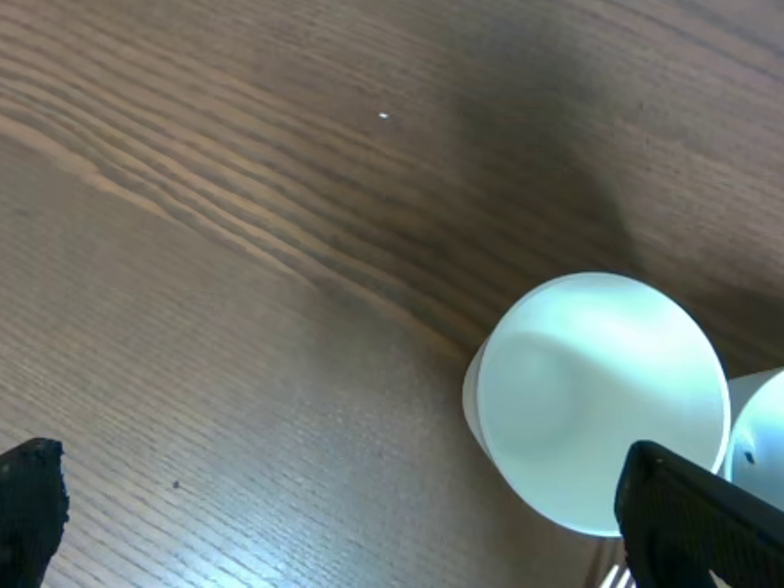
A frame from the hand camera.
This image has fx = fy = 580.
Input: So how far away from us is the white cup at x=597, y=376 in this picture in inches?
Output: 9.8
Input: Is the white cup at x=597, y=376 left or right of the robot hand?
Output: right
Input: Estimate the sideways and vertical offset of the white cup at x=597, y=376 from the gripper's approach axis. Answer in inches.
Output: right by 4.5, down by 3.1
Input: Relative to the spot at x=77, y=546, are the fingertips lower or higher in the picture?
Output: higher
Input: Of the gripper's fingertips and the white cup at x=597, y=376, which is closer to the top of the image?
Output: the white cup at x=597, y=376
